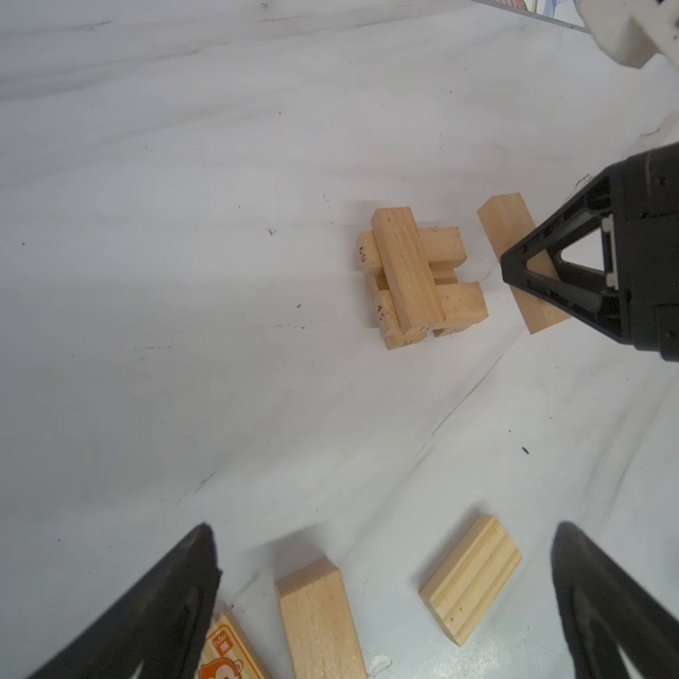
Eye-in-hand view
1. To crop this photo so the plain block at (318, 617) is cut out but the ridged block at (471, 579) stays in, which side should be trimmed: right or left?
Left
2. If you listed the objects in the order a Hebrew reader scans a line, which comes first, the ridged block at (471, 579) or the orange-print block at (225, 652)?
The ridged block
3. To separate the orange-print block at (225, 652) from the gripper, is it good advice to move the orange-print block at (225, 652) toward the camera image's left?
Yes
